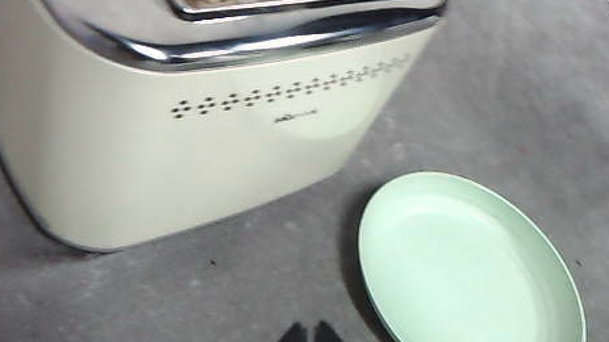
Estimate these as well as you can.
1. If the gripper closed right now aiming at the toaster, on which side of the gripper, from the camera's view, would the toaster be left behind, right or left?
left
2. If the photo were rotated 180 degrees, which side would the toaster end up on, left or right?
right
